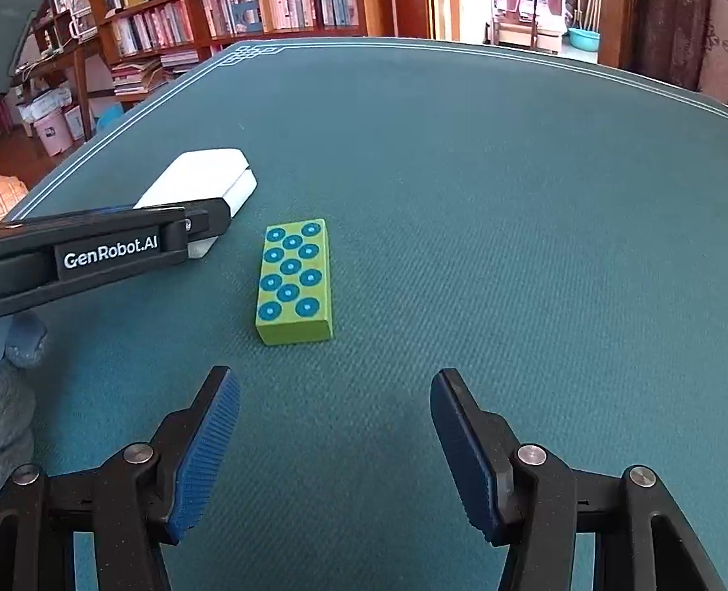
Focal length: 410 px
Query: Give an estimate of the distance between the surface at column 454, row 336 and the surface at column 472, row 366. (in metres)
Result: 0.015
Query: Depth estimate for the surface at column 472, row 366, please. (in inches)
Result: 5.9
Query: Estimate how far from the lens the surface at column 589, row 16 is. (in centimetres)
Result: 276.2
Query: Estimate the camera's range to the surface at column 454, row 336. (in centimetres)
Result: 15.9
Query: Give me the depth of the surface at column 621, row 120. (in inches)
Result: 10.3
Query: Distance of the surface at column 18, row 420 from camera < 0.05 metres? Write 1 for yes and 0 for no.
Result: 0
